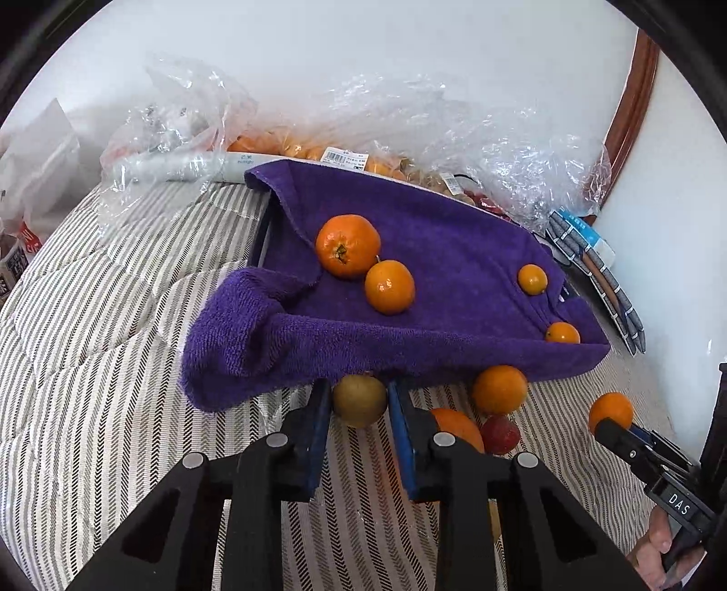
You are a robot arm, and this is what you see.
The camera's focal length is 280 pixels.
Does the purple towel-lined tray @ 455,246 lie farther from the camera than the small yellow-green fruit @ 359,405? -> yes
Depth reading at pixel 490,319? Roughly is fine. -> 21 cm
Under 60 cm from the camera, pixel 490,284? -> yes
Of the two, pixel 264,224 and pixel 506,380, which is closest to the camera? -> pixel 506,380
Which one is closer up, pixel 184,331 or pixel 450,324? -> pixel 184,331
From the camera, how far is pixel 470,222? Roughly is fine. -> 31 cm
